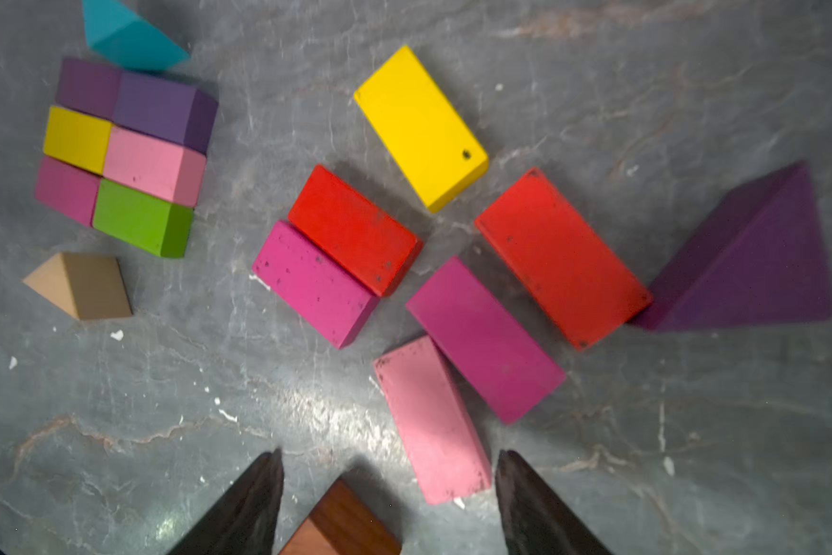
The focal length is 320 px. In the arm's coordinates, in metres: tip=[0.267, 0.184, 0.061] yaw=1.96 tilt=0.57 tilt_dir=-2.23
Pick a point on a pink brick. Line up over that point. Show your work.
Pink brick: pixel (431, 420)
Where the gripper would land: (421, 416)
Offset right in the image ≈ 0.004 m
Offset up in the image ≈ -0.002 m
Image right, in the arm's axes = (cos(yaw), sin(yaw)) = (cos(1.96), sin(1.96)) = (-0.379, 0.925)
Image up, in the arm's axes = (-sin(yaw), cos(yaw)) = (-0.925, -0.379)
Move = offset right × image right + offset up × image up = 0.004 × (-0.379, 0.925) + (-0.002) × (-0.925, -0.379) = (0.000, 0.004) m
New position = tip + move = (0.267, 0.184) + (0.000, 0.004) = (0.267, 0.188) m
Length of the move = √(0.000² + 0.004²) = 0.004 m
Already lined up (within 0.02 m)? 0.004 < 0.02, so yes
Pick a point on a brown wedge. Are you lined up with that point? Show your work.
Brown wedge: pixel (337, 535)
Where the gripper would land: (421, 416)
Offset right in the image ≈ -0.035 m
Offset up in the image ≈ -0.047 m
Image right, in the arm's axes = (cos(yaw), sin(yaw)) = (cos(1.96), sin(1.96)) = (-0.379, 0.925)
Image up, in the arm's axes = (-sin(yaw), cos(yaw)) = (-0.925, -0.379)
Move = offset right × image right + offset up × image up = -0.035 × (-0.379, 0.925) + (-0.047) × (-0.925, -0.379) = (0.057, -0.015) m
New position = tip + move = (0.267, 0.184) + (0.057, -0.015) = (0.324, 0.169) m
Length of the move = √(0.057² + (-0.015)²) = 0.059 m
Lined up (within 0.02 m)? 0.059 ≥ 0.02, so no
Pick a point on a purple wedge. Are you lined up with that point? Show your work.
Purple wedge: pixel (752, 267)
Where the gripper would land: (421, 416)
Offset right in the image ≈ 0.099 m
Offset up in the image ≈ 0.057 m
Image right, in the arm's axes = (cos(yaw), sin(yaw)) = (cos(1.96), sin(1.96)) = (-0.379, 0.925)
Image up, in the arm's axes = (-sin(yaw), cos(yaw)) = (-0.925, -0.379)
Move = offset right × image right + offset up × image up = 0.099 × (-0.379, 0.925) + 0.057 × (-0.925, -0.379) = (-0.090, 0.070) m
New position = tip + move = (0.267, 0.184) + (-0.090, 0.070) = (0.177, 0.254) m
Length of the move = √((-0.090)² + 0.070²) = 0.114 m
Lined up (within 0.02 m)? 0.114 ≥ 0.02, so no
